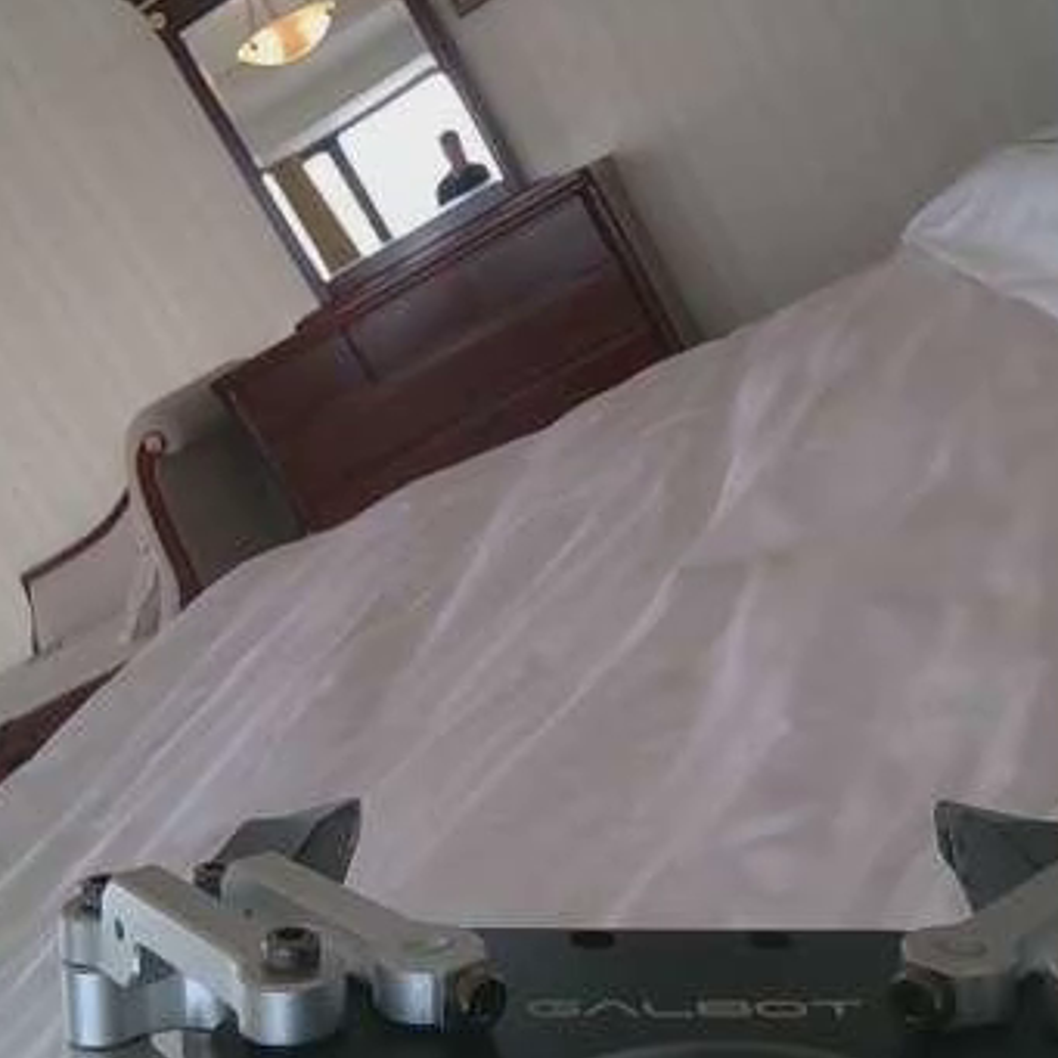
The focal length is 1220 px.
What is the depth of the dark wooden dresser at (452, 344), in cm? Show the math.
Actual size ≈ 116.0 cm
Edges: (256, 439), (651, 250)
Size in the image = √((651 - 256)² + (439 - 250)²) = 438 px
Depth = focal length × actual size / size in the image = 1220 × 116.0 / 438 = 323.1 cm
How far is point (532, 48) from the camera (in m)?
3.284
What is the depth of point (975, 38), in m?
3.164
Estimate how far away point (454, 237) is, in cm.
303.8
